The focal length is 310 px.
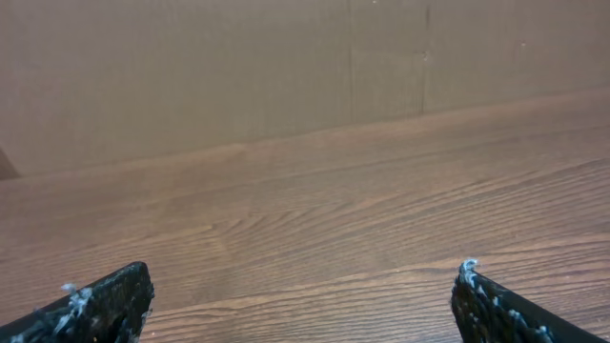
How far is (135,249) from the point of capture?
377 millimetres

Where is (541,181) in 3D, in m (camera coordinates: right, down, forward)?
(0.304, 0.012, 0.395)

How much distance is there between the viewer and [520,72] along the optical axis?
62.3 centimetres

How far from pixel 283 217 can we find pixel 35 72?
0.508m

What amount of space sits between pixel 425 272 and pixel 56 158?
68.6cm

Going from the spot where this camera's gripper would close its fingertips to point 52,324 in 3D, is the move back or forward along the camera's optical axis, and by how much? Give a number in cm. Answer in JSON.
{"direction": "back", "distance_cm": 3.6}

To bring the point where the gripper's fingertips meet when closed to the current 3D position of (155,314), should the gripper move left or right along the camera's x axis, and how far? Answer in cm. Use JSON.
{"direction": "left", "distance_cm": 14.2}

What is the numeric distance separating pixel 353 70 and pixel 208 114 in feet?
0.945

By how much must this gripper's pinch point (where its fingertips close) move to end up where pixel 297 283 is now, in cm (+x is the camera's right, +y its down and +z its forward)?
(-0.7, 7.6, 20.9)

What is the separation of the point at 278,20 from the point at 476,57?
0.385 meters

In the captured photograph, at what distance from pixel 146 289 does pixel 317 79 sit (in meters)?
0.539

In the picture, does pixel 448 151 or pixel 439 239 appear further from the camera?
pixel 448 151

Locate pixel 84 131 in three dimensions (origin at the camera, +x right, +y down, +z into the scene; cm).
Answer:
(-42.0, -7.8, 58.1)

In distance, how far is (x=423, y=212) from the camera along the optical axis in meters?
0.370

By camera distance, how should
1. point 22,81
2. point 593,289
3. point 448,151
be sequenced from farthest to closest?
point 22,81, point 448,151, point 593,289

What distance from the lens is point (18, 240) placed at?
423 mm

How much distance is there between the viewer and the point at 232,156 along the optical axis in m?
0.568

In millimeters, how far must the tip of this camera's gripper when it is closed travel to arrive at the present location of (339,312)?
199

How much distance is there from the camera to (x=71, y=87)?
0.543 meters

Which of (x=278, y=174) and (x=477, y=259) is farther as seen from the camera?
(x=278, y=174)

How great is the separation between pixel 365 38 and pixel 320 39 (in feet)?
0.269

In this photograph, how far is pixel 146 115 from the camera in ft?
1.902

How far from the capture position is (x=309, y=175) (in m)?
0.478

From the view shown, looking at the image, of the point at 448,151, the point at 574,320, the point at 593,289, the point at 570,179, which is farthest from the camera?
the point at 448,151

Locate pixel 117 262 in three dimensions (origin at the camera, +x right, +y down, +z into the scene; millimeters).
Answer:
(-221, 106, 360)

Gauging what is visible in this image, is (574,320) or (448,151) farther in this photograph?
(448,151)

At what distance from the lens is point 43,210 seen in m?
0.487
